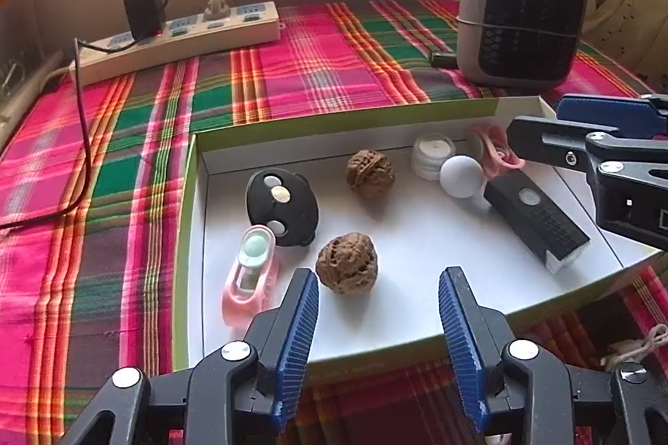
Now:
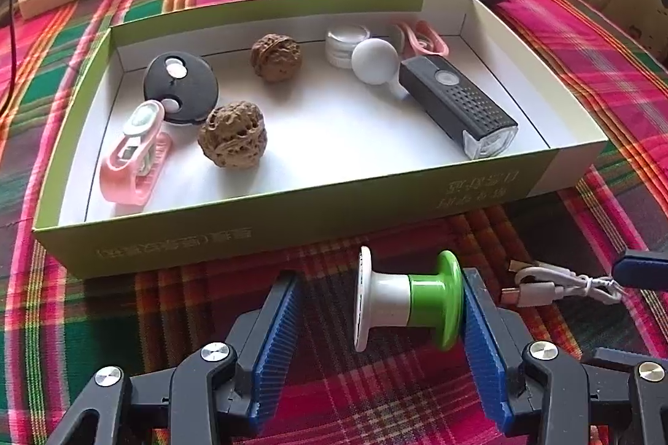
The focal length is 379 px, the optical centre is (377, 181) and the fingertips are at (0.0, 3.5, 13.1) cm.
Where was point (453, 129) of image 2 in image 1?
[535, 245]
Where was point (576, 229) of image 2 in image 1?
[633, 324]
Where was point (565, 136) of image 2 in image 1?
[633, 249]
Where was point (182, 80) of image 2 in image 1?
[287, 204]
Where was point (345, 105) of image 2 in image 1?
[438, 222]
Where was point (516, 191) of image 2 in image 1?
[587, 298]
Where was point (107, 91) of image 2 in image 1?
[199, 200]
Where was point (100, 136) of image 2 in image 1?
[200, 249]
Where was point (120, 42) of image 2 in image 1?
[205, 147]
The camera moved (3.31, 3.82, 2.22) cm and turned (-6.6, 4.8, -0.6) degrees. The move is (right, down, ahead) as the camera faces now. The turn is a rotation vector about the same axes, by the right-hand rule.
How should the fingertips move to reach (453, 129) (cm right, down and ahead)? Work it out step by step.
In image 1: (535, 245)
Lens distortion: too large to triangulate
Depth ≈ 17.4 cm
Right of the camera = (x - centre x) · depth / focal length = (453 - 377) · 17.4 / 379 = 3.5 cm
Down from the camera = (y - centre y) · depth / focal length = (129 - 181) · 17.4 / 379 = -2.4 cm
Offset = (right, down, depth) - fingertips = (3.5, -2.4, 17.4) - (0.0, 3.5, 13.1) = (3.5, -5.9, 4.3) cm
Between the fingers? no
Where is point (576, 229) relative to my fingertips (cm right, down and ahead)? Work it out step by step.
In image 1: (633, 324)
Lens distortion: too large to triangulate
Depth ≈ 16.4 cm
Right of the camera ≈ 9.6 cm
Down from the camera ≈ 2.3 cm
Offset = (right, down, depth) - fingertips = (9.6, 2.3, 16.4) - (0.0, 3.5, 13.1) = (9.6, -1.2, 3.3) cm
Between the fingers? no
